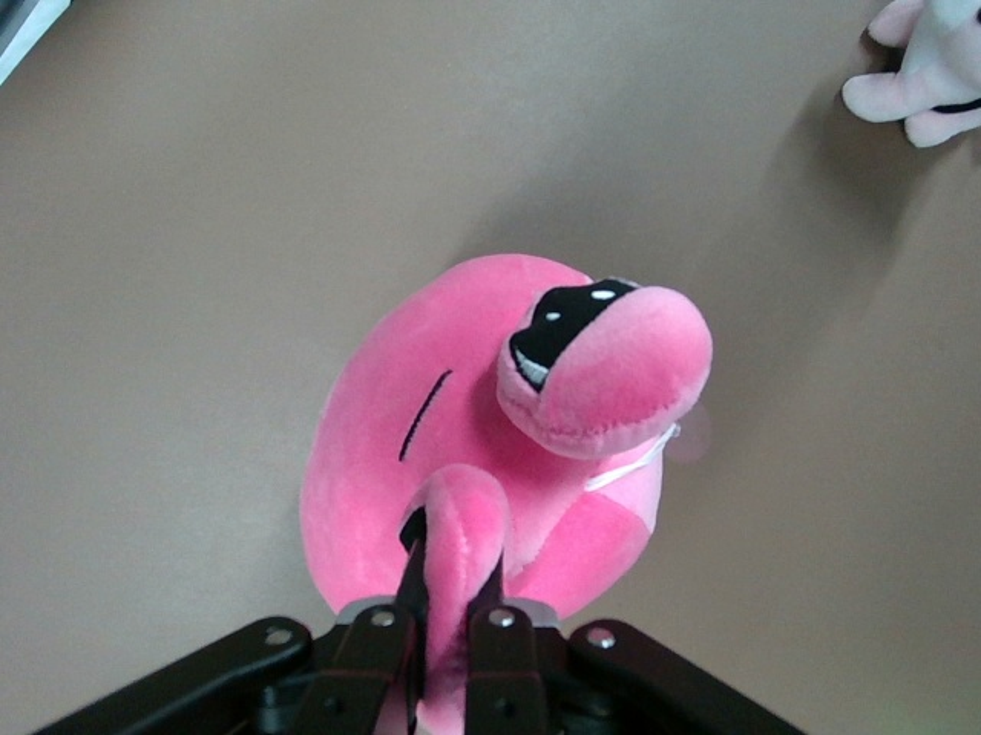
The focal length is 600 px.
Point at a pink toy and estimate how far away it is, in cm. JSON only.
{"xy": [512, 401], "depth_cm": 16.0}
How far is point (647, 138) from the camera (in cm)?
45.0
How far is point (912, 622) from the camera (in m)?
0.509
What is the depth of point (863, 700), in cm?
50.8
